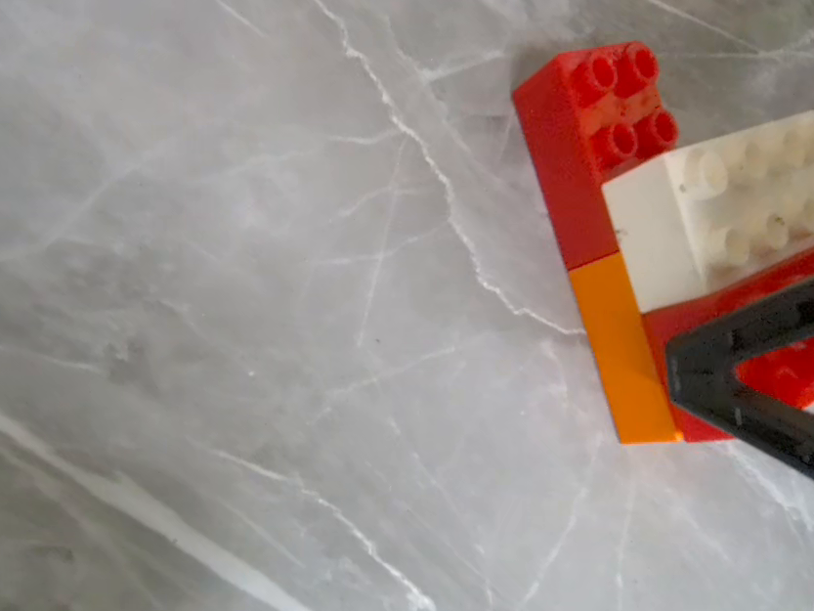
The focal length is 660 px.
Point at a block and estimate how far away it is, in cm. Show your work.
Location: (738, 200)
Edge pixels: (712, 140), (752, 273)
Apparent span = √((752 - 712)² + (273 - 140)²) = 139 px
Physical span ≈ 3.1 cm
Distance from the camera = focal length × physical span / apparent span = 660 × 3.1 / 139 = 14.7 cm
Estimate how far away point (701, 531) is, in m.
0.195
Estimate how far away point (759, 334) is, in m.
0.137
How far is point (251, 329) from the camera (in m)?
0.141
